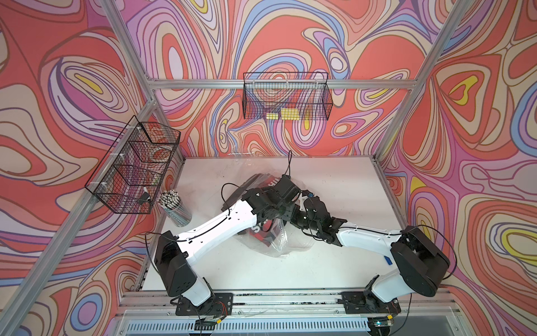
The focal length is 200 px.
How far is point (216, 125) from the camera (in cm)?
110.4
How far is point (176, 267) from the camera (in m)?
0.395
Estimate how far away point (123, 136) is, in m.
0.777
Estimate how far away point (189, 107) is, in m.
1.019
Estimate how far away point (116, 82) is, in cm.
74.9
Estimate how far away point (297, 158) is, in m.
1.259
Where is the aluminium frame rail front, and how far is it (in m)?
(268, 313), 0.739 m
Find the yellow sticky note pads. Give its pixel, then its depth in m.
(286, 114), 0.847 m
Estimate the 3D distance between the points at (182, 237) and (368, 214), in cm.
86.4
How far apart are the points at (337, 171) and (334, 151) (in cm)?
13.1
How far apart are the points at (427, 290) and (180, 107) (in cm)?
113.4
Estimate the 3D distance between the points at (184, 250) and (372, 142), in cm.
115.7
